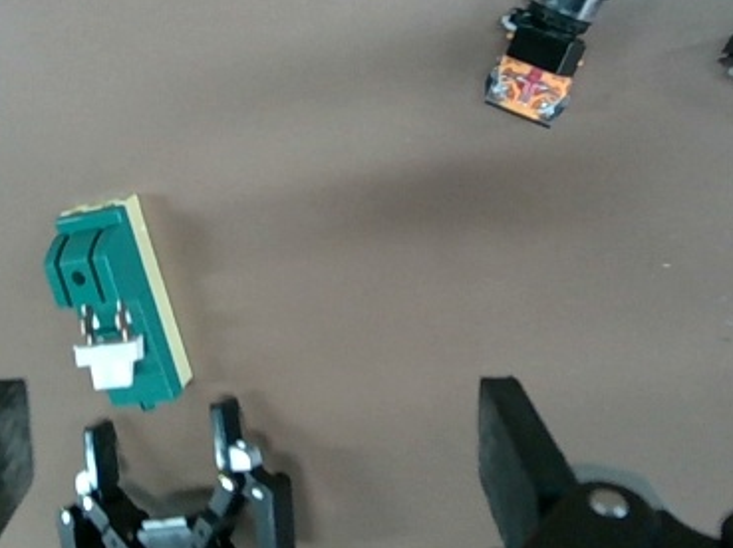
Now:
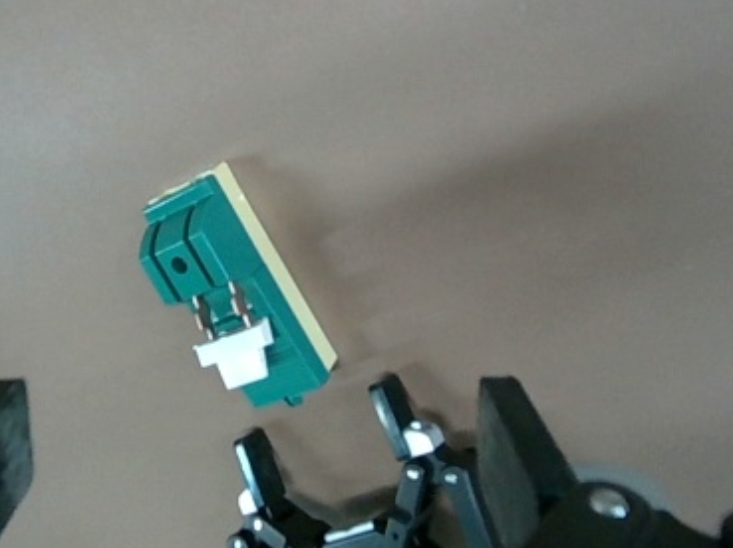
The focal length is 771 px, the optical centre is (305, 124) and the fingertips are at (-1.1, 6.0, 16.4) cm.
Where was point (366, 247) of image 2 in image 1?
[238, 291]
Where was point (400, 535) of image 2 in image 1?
[205, 533]
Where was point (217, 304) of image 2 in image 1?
[102, 315]
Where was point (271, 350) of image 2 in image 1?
[139, 364]
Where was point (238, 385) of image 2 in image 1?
[104, 388]
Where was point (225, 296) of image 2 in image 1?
[111, 311]
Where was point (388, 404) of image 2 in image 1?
[223, 422]
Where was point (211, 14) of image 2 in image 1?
[154, 71]
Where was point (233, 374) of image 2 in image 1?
[102, 378]
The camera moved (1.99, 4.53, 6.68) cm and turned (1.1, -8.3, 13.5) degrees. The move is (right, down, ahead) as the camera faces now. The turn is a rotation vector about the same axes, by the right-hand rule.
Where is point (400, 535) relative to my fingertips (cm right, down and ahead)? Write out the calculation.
Match in image 1: (205, 533)
Lens distortion: small, but the shift is too small to rely on once the turn is undone
Depth by eye ~ 37.2 cm
Right of the camera ~ 4.6 cm
Down from the camera ~ 20.0 cm
From the fingertips = (right, down, depth) - fingertips = (4.6, 20.0, 37.2) - (-1.1, 6.0, 16.4) = (5.7, 14.0, 20.8) cm
Between the fingers? no
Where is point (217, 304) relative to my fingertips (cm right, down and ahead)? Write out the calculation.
Match in image 1: (102, 315)
Lens distortion: small
Without the rotation = (102, 315) rotated by (-1.1, 8.3, -13.5) degrees = (267, 355)
Parallax in y = 355 - 304 = 51 px
Pixels from centre = 355 - 124 = 231 px
Depth = (focal length * move down - pixels from centre * move ahead) / parallax = (771 * 4.53 - 231 * 6.68) / 51 = (3492.63 - 1543.08) / 51 = 1949.55 / 51 = 38.2 cm
Right of the camera = (x - centre x) * depth / focal length = (217 - 305) * 38.2 / 771 = -4.4 cm
Down from the camera = (y - centre y) * depth / focal length = (304 - 124) * 38.2 / 771 = 8.9 cm
From the fingertips = (right, down, depth) - fingertips = (-4.4, 8.9, 38.2) - (-1.1, 6.0, 16.4) = (-3.3, 2.9, 21.8) cm
Between the fingers? no
